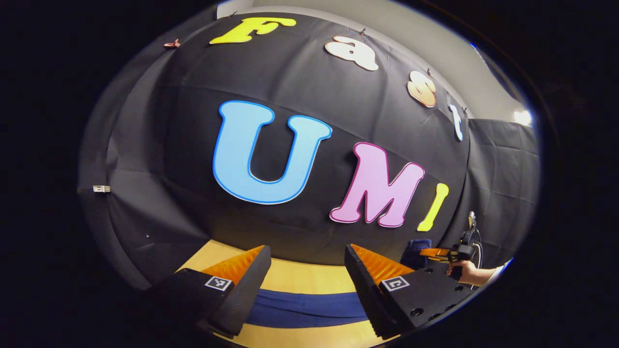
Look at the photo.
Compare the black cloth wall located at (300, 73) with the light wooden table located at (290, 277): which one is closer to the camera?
black cloth wall
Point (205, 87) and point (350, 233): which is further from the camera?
point (350, 233)
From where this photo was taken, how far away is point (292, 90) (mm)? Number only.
373
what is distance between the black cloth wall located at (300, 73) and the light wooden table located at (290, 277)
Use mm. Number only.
798
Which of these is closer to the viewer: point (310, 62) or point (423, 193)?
point (310, 62)
